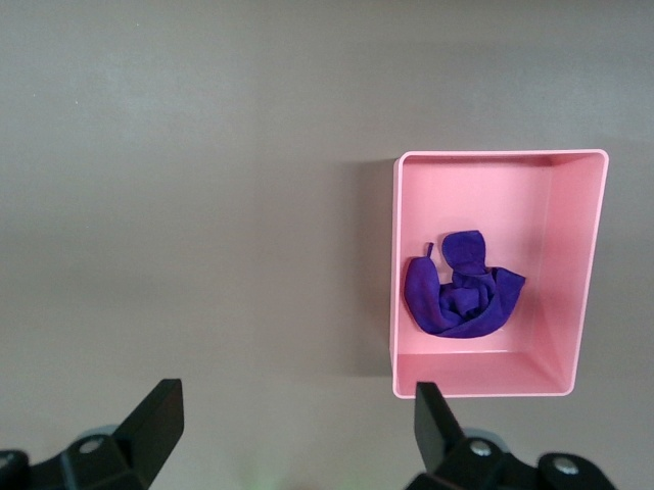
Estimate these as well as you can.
1. If I'm looking through this camera, how far away is the cloth? Reply in plain English. If it isn't there, say "unknown".
The cloth sits about 55 cm away.
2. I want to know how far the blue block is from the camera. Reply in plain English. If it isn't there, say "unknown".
unknown
3. distance the point at x=635, y=98 and the point at x=446, y=83
Reply in plain English.
Around 26 cm.
4. How much distance separates the camera from the point at x=375, y=328? Reply in plain English.
Its depth is about 61 cm.
